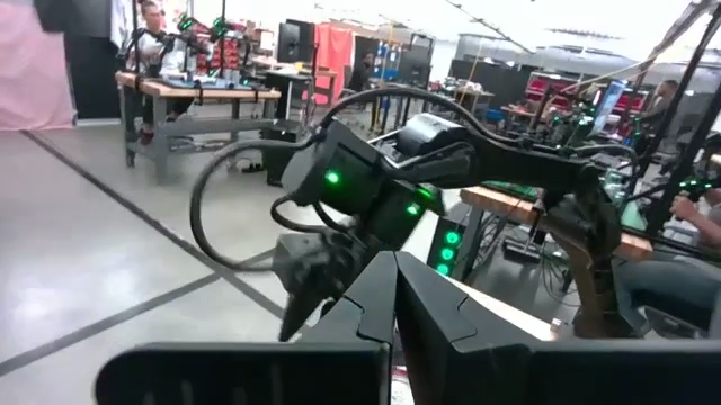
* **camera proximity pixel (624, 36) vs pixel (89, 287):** pixel (89, 287)
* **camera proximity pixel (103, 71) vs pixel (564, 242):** pixel (564, 242)
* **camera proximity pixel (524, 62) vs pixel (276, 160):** pixel (276, 160)
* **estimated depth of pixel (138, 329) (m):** 1.66
